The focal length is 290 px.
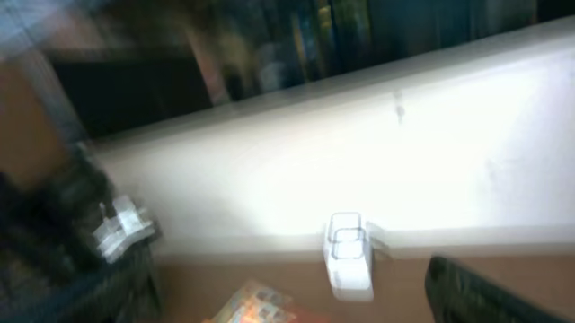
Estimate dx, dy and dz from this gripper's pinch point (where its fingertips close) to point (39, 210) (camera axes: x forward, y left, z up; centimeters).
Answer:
(23.4, 28.0, -2.2)

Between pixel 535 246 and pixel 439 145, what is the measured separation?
0.969 feet

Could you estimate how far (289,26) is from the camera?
0.71 meters

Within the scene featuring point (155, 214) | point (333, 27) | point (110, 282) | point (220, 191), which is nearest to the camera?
point (110, 282)

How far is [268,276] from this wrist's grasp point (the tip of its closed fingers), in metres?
0.73

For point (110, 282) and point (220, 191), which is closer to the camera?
point (110, 282)

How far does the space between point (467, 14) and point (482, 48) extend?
0.11 metres

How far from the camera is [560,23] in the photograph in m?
0.55

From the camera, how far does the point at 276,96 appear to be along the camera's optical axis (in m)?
0.78

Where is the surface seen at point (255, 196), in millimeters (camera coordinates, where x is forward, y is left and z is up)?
(810, 81, -98)

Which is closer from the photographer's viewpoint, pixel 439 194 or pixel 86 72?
pixel 439 194

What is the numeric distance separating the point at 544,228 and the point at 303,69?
62.6 centimetres

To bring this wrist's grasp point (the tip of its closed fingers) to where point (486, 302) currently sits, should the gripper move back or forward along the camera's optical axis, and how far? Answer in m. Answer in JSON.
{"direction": "back", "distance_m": 0.028}

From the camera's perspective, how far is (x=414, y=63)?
65.0 centimetres

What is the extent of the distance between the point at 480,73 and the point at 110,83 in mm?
974

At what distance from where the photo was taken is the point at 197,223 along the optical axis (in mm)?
924

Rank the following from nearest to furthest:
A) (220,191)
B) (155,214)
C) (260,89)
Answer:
(260,89), (220,191), (155,214)

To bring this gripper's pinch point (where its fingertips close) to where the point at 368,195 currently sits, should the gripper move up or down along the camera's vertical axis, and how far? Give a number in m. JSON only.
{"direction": "down", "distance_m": 0.047}

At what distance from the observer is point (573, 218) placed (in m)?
0.57

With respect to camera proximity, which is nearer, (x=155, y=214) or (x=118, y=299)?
(x=118, y=299)

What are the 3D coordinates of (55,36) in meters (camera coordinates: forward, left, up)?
(0.863, 0.687, 0.373)

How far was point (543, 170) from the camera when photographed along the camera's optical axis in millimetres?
558

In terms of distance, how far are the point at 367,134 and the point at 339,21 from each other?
10.83 inches

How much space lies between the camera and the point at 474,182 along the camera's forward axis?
607mm

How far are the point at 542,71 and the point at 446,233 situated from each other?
36.9 cm

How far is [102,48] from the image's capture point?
86.2cm

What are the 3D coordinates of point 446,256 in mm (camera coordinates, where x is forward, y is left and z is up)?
(654, -366, -216)
